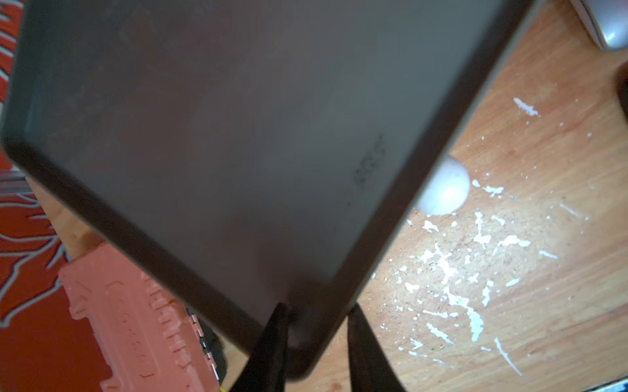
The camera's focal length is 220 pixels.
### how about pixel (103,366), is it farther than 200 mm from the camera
yes

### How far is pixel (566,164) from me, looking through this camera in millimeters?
238 mm

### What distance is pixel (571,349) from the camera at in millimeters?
254 mm

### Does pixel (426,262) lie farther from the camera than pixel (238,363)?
no

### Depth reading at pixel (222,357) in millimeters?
356 mm

